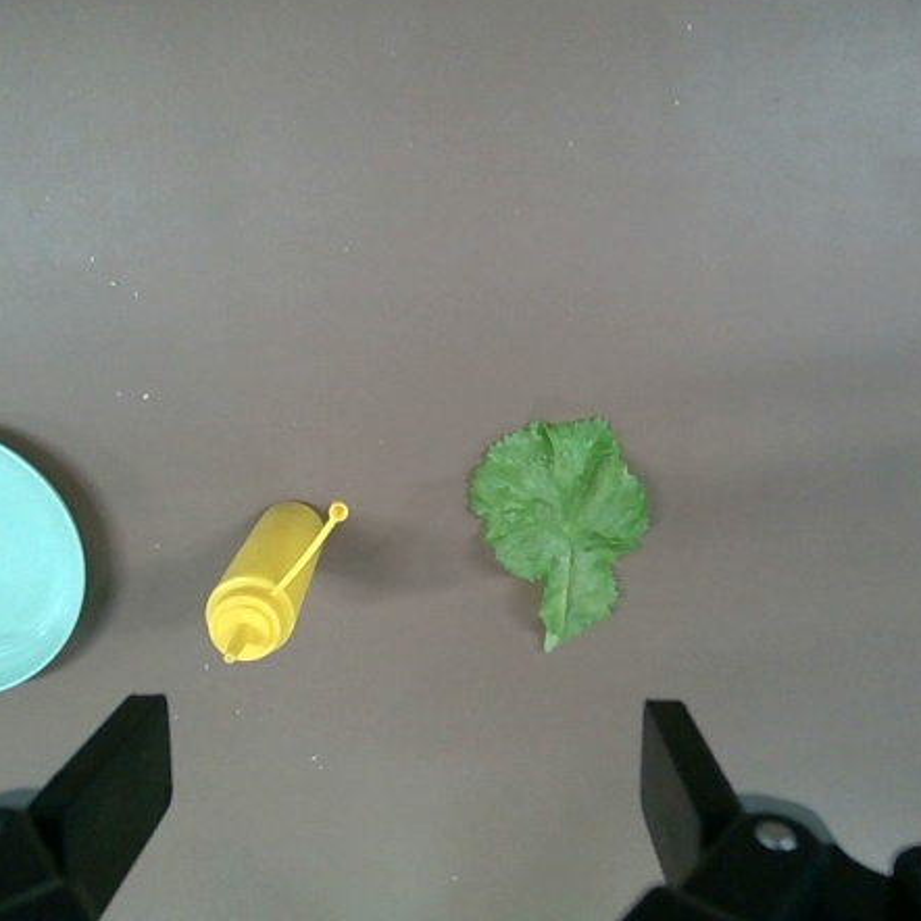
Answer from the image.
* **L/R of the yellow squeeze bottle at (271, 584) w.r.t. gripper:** left
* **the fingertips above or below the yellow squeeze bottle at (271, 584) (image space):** below
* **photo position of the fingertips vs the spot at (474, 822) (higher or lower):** higher
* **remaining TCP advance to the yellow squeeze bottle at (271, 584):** 26.3 cm
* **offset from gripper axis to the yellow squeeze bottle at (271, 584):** left by 9.1 cm; down by 5.7 cm
